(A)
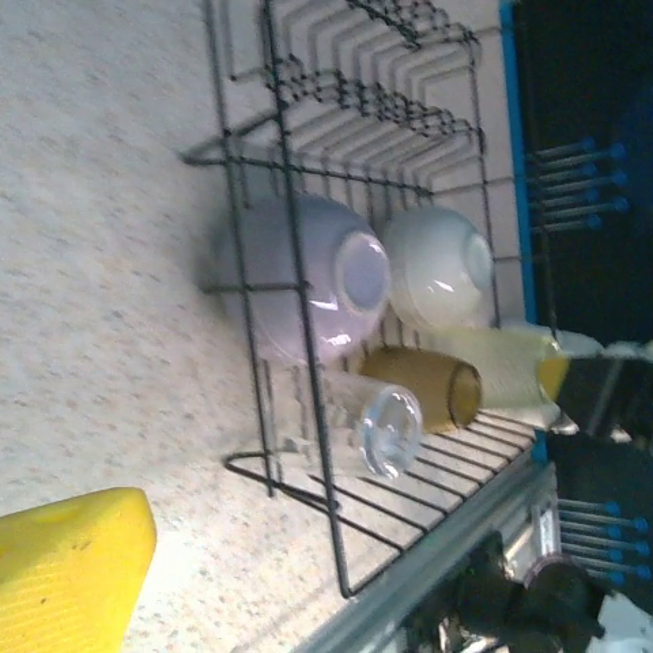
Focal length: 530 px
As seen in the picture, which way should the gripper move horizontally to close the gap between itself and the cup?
right

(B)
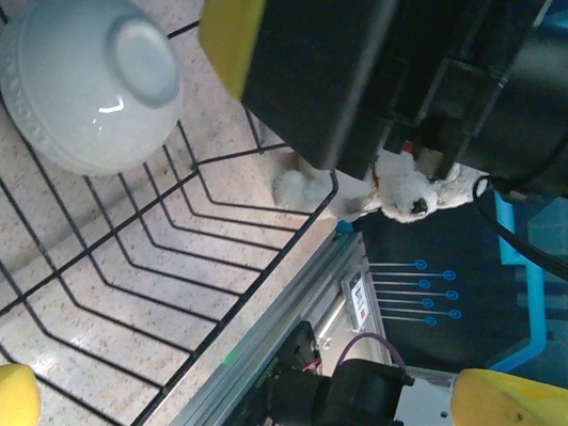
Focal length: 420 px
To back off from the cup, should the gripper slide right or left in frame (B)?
right

